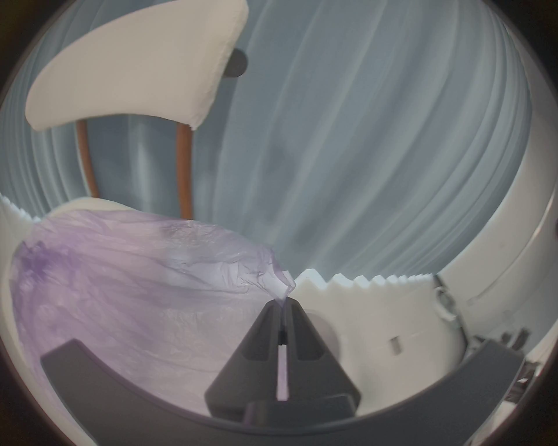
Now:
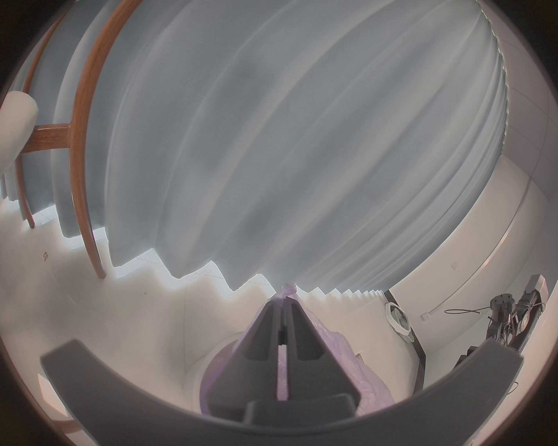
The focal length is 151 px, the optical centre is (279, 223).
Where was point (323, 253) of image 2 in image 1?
[359, 249]
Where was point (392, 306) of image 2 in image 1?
[440, 291]
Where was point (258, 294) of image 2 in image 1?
[309, 285]
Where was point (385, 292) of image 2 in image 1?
[435, 275]
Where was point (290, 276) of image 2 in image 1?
[334, 267]
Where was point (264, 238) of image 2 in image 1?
[310, 244]
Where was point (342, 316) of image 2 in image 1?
[385, 301]
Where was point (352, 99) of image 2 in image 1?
[359, 136]
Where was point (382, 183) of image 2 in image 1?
[400, 190]
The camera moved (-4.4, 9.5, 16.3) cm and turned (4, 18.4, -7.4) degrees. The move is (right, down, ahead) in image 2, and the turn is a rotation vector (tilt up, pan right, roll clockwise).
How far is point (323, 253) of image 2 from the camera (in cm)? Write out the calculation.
Same point in image 1: (359, 249)
Lens distortion: too large to triangulate
Depth by eye ≈ 59.0 cm
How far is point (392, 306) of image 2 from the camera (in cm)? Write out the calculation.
Same point in image 1: (440, 291)
Lens distortion: too large to triangulate
Depth by eye ≈ 137.9 cm
